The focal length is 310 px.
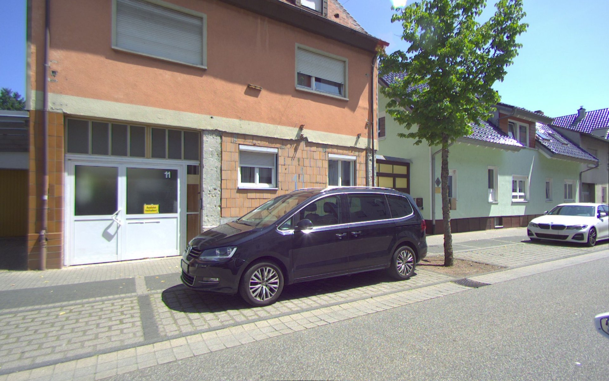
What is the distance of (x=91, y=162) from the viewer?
7.26 meters

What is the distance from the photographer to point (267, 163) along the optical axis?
950 cm

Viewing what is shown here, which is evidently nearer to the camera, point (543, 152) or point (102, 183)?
point (102, 183)

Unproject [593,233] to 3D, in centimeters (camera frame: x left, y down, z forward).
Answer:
(-1008, 136, 1096)

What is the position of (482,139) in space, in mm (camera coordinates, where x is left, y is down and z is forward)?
(-7876, -2296, 13977)

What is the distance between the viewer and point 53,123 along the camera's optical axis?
21.8ft

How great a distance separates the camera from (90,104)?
6988 mm

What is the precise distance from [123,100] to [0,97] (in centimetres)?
7409

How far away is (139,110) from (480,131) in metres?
14.2

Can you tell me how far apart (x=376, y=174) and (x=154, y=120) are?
8654 millimetres

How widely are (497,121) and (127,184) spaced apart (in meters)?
17.8

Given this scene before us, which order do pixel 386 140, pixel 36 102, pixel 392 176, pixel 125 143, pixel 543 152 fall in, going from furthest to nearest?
pixel 543 152
pixel 386 140
pixel 392 176
pixel 125 143
pixel 36 102

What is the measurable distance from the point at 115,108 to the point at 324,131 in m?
6.00

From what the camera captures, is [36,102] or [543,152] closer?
[36,102]

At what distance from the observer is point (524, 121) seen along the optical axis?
727 inches

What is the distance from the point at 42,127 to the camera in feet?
21.4

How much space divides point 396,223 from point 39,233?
7.21 metres

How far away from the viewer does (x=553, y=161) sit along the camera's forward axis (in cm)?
2034

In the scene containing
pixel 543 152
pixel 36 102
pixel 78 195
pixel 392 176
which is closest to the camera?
pixel 36 102

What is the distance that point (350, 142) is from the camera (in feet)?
36.4

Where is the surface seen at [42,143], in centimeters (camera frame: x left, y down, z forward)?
(551, -98, 650)

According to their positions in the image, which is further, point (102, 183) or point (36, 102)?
point (102, 183)

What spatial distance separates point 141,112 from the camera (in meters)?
7.54
